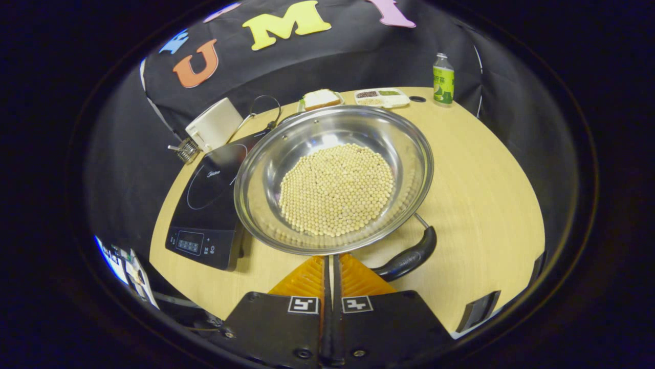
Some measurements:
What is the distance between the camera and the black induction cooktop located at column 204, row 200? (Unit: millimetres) 267 millimetres.
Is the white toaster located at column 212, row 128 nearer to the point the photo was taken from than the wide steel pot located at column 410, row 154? No.
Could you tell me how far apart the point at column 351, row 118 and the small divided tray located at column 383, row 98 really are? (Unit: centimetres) 29.0 centimetres.
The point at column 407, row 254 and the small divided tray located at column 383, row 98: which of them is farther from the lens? The small divided tray located at column 383, row 98.
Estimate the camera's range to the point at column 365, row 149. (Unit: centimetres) 24.4 centimetres.
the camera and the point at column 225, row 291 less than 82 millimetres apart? No.
